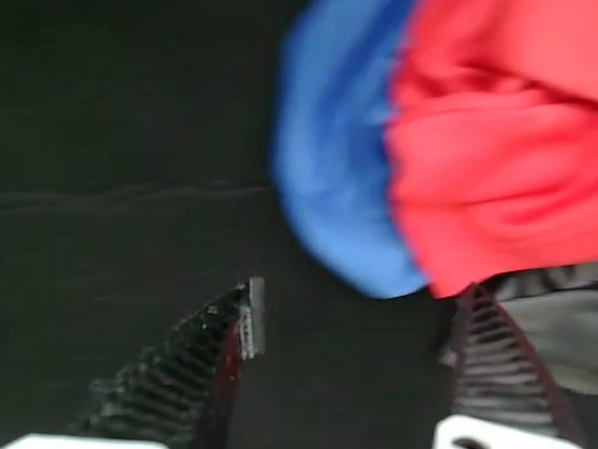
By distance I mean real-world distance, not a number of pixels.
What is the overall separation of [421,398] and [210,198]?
148 mm

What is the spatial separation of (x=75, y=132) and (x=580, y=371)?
26.3cm

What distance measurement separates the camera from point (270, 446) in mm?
264

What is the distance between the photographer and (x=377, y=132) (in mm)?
198

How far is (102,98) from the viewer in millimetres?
200

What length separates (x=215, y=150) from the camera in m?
0.21

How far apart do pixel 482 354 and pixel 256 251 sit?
13.8cm

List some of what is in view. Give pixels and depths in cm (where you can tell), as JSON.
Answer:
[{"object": "red shirt", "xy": [517, 138]}, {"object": "blue shirt", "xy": [329, 160], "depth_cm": 20.1}]

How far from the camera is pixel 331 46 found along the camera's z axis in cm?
18.6

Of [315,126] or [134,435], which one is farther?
[315,126]

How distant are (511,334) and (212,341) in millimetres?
64

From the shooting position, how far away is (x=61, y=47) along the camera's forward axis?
194 mm

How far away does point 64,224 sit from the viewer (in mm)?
218

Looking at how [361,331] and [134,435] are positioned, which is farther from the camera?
[361,331]

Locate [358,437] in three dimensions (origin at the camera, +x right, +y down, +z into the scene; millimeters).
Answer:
(32, 113, 259)

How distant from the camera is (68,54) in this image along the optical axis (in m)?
0.20

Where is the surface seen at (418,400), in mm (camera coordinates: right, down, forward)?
(62, 91, 252)

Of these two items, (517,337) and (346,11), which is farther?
(346,11)
